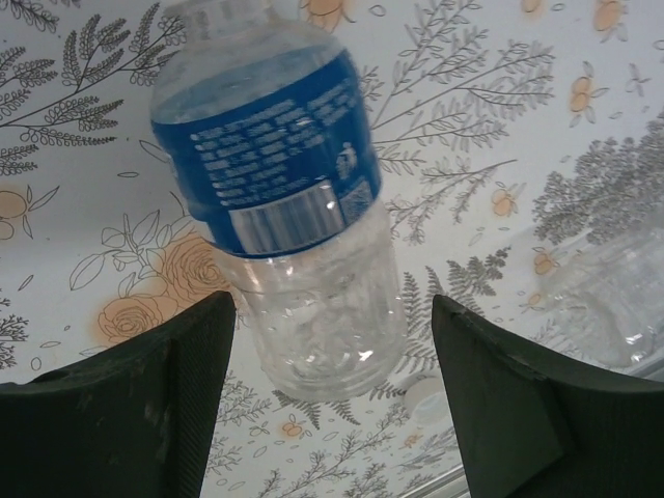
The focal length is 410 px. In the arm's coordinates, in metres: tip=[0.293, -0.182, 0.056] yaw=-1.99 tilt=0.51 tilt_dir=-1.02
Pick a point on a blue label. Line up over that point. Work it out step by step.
Blue label: pixel (280, 197)
Going straight down, the gripper lands at: (301, 246)
Error right in the picture: about -0.019 m
Error up in the picture: about 0.046 m
Picture right, in the arm's axes = (cos(yaw), sin(yaw)) = (cos(-1.99), sin(-1.99)) = (-0.407, -0.913)
Picture up, in the arm's axes = (-sin(yaw), cos(yaw)) = (0.913, -0.407)
Move = error right * picture right + error up * picture up = -0.019 * (-0.407, -0.913) + 0.046 * (0.913, -0.407) = (0.050, -0.001) m
Goal = tip + move = (0.293, -0.182) + (0.050, -0.001) = (0.343, -0.183) m
Length of the move = sqrt(0.050^2 + (-0.001)^2) = 0.050 m
Lined up already (within 0.02 m)? 0.050 >= 0.02, so no
